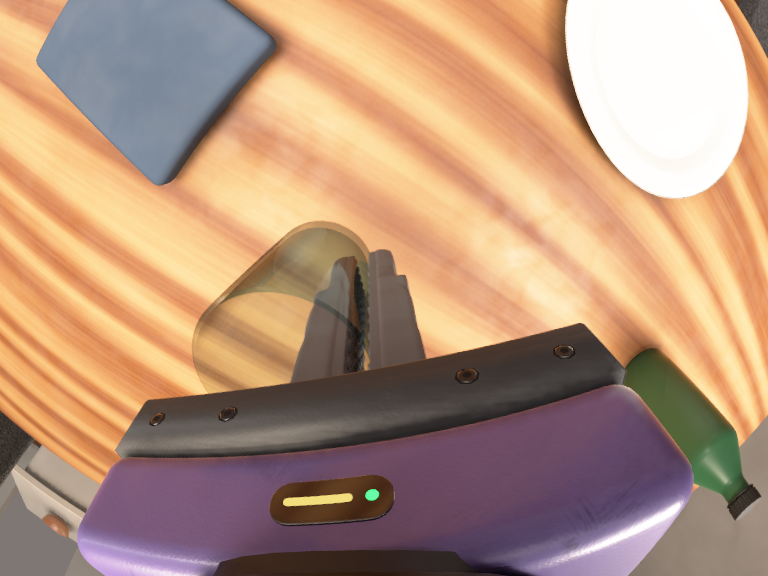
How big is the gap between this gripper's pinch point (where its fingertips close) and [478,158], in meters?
0.142

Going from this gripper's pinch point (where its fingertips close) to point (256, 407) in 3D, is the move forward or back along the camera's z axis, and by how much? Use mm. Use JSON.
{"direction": "back", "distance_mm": 114}

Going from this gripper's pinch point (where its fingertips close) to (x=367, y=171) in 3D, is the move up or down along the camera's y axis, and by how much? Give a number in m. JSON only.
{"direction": "up", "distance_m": 0.080}

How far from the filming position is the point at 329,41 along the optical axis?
0.717 ft

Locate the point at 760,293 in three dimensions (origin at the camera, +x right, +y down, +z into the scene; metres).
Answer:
(0.535, 0.008, 0.323)

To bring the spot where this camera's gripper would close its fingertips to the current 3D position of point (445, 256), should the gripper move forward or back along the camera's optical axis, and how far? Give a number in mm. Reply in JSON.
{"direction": "forward", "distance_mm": 106}

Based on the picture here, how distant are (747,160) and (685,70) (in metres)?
0.149

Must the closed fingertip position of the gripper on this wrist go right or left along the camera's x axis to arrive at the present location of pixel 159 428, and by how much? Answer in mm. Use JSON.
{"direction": "left", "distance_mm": 42}

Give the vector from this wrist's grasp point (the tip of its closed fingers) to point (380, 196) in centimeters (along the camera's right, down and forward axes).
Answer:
(0.6, -6.2, 8.4)

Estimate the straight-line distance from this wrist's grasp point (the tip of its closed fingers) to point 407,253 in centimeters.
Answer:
11.0

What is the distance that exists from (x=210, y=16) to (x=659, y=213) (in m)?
0.410

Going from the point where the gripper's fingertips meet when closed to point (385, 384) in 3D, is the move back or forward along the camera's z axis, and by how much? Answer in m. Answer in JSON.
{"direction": "back", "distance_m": 0.115}

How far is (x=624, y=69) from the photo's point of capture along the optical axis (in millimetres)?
218

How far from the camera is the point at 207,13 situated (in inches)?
7.07

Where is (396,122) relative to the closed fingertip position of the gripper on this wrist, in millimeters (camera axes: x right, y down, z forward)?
(18, -113, 61)

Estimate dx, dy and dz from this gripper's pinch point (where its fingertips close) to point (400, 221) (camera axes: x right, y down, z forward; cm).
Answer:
(2.1, -4.5, 9.3)

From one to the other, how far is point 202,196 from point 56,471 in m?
1.329

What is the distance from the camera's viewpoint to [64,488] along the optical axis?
2.527 feet

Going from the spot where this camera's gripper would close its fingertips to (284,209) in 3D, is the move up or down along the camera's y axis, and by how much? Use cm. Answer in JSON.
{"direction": "up", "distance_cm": 5.4}

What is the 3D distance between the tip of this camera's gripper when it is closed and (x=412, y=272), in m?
0.116
